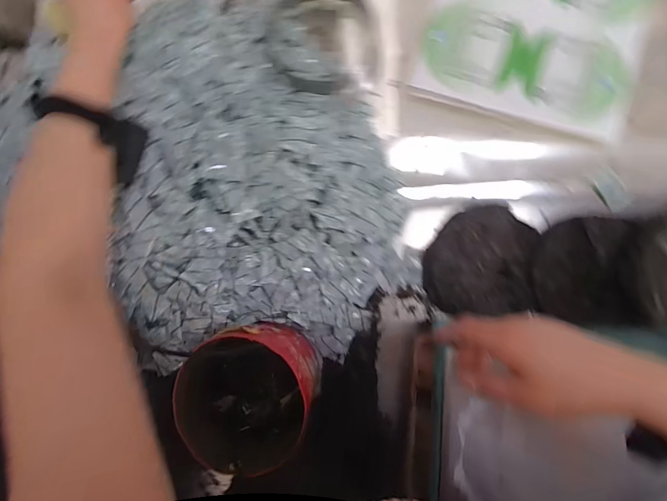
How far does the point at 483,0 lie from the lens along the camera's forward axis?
2.044 ft

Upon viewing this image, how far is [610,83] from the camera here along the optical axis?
0.605m

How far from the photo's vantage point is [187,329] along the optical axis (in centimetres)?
58.1

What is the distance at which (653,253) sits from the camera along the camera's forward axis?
570 mm

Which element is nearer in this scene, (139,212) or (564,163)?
(139,212)

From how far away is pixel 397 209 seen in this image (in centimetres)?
65.7

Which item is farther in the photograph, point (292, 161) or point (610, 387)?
point (292, 161)

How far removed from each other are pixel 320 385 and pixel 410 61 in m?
0.544

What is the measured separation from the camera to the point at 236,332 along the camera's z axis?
49.5cm

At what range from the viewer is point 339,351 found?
0.626 meters

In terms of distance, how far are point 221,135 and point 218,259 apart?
0.173 m

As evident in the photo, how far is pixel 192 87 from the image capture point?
596 millimetres

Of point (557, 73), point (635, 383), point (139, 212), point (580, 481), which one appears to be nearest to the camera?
point (635, 383)

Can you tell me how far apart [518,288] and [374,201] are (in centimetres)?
26.3

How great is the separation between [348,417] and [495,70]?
588 mm

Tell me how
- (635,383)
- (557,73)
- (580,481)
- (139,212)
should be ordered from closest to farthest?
(635,383)
(580,481)
(139,212)
(557,73)

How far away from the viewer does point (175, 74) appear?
0.597 metres

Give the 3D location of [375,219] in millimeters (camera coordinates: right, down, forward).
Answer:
(66, -49, 624)

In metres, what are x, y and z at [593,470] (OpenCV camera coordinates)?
(0.286, 0.242, 0.437)

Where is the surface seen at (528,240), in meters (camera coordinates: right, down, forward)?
(0.310, -0.016, 0.631)

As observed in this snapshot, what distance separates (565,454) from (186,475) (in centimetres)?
54.6

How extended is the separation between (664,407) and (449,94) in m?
0.513

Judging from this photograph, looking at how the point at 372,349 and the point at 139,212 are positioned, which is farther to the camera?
the point at 372,349
